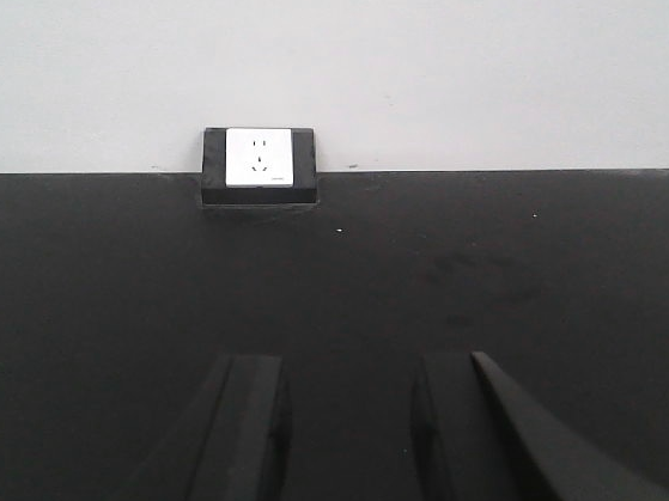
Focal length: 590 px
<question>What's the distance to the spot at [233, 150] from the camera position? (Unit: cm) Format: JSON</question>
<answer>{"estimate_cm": 79.3}</answer>
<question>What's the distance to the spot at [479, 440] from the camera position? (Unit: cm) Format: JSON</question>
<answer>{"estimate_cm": 9.0}</answer>
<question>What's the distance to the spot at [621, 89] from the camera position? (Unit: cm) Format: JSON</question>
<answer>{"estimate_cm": 82.9}</answer>
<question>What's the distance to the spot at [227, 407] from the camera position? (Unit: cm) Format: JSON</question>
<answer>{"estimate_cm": 9.7}</answer>
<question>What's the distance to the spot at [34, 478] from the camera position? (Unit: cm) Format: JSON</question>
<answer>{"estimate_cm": 44.9}</answer>
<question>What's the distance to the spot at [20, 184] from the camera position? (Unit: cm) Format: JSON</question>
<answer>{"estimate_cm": 80.2}</answer>
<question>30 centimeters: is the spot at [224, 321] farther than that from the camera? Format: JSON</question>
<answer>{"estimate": true}</answer>
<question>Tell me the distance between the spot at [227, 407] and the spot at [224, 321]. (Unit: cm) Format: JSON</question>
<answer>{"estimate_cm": 50.7}</answer>
